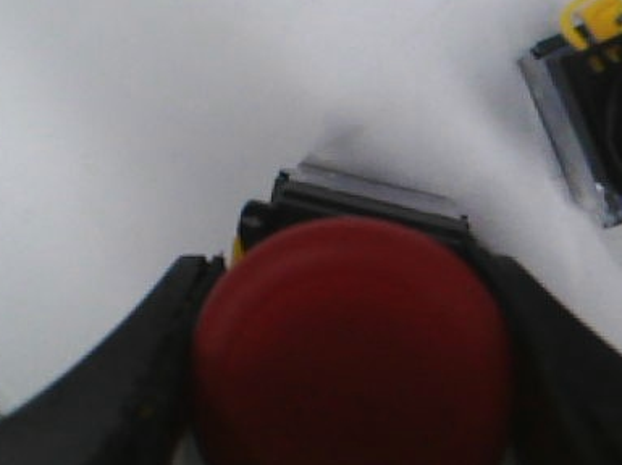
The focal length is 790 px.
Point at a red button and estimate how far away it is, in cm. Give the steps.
Pixel: (354, 347)
Edge pixels: (196, 384), (509, 384)
Size in the image = 509 - 196 = 313 px
Physical size ~ 3.7 cm
Depth = focal length * physical size / size in the image = 790 * 3.7 / 313 = 9.3 cm
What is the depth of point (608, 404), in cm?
7.7
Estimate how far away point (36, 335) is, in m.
0.167
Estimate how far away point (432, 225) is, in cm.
13.3
